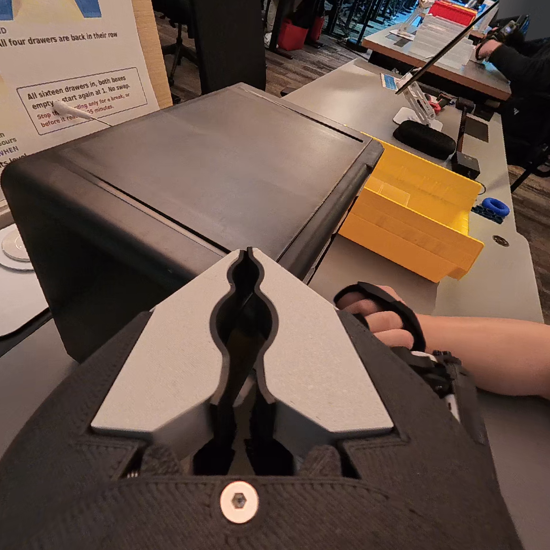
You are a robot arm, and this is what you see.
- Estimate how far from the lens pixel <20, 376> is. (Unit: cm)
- 27.6 cm
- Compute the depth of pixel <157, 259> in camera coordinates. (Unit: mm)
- 142 mm
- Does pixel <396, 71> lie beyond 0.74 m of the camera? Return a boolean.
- true
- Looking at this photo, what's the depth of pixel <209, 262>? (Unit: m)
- 0.146 m
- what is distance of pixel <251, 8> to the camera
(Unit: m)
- 1.030 m
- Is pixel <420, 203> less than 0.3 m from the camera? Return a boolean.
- false
